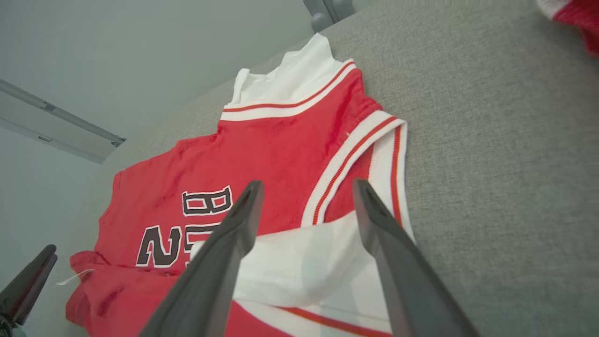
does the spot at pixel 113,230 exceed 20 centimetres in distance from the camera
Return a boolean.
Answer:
true
